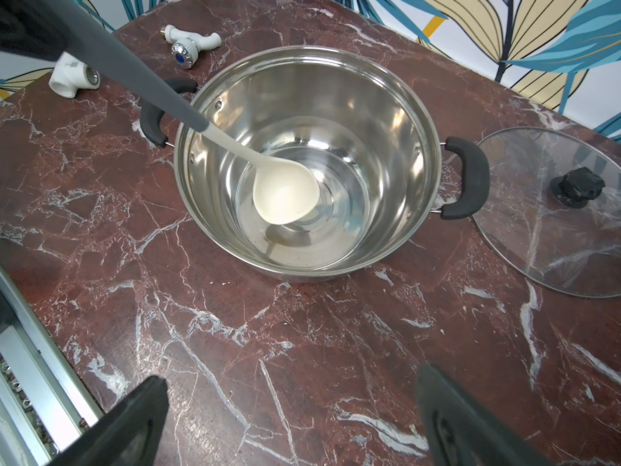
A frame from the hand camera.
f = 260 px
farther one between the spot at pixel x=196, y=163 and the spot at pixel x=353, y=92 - The spot at pixel x=353, y=92
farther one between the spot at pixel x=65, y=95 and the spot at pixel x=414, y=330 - The spot at pixel x=65, y=95
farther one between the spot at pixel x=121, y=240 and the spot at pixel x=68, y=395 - The spot at pixel x=121, y=240
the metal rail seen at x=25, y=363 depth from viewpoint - 27cm
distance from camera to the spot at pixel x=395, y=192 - 31cm
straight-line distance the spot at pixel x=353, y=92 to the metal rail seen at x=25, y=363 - 48cm
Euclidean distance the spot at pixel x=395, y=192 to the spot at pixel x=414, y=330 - 15cm
